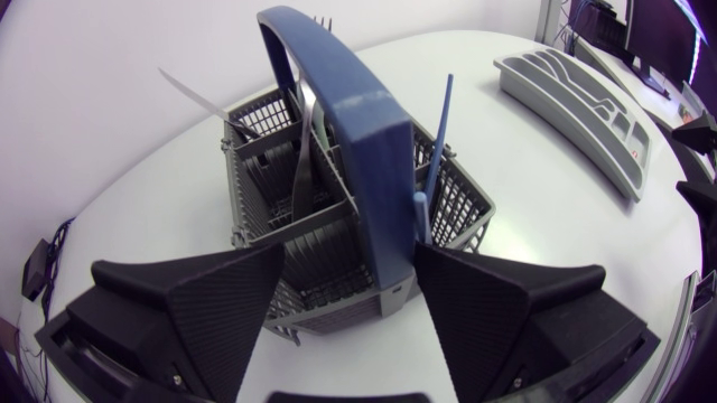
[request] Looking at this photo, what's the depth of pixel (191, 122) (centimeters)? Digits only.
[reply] 47.5
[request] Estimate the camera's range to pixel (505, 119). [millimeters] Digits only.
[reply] 350
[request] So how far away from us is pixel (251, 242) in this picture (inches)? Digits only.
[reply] 6.5
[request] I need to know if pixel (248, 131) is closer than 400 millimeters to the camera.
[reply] yep
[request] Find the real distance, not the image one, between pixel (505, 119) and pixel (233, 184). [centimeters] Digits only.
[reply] 39.9
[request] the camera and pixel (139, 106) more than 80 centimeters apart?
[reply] nope
